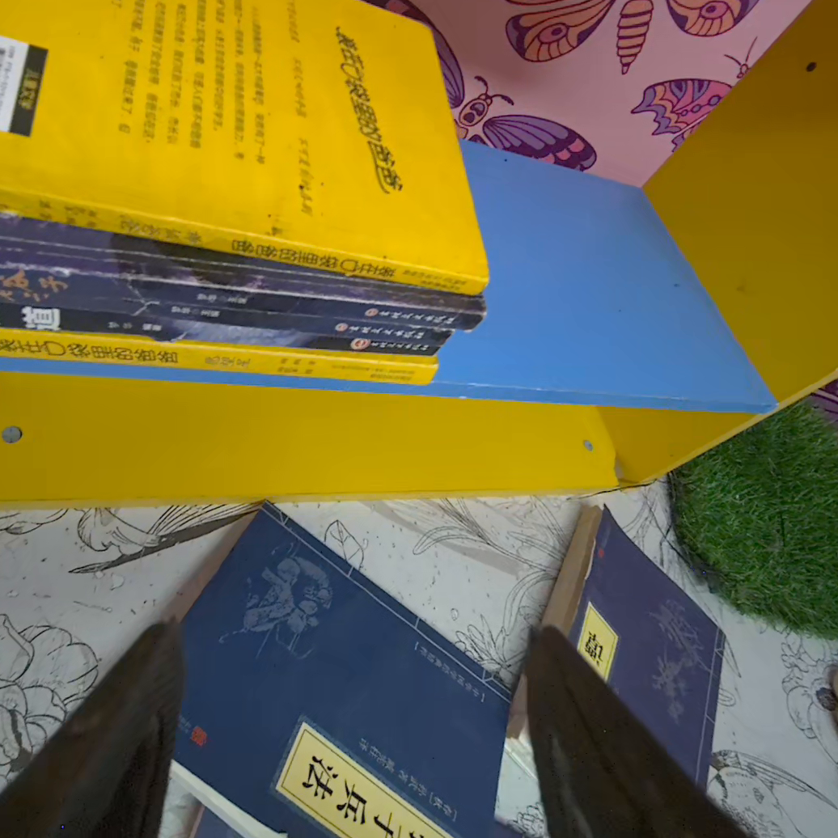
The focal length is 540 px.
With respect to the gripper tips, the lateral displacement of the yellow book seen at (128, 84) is 7.3 cm to the left.
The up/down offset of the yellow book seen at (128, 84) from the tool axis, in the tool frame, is 8.0 cm up.
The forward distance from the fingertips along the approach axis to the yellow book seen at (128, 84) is 12.7 cm.
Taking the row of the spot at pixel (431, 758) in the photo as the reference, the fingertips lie above it.
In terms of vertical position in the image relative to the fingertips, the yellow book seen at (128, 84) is further up.
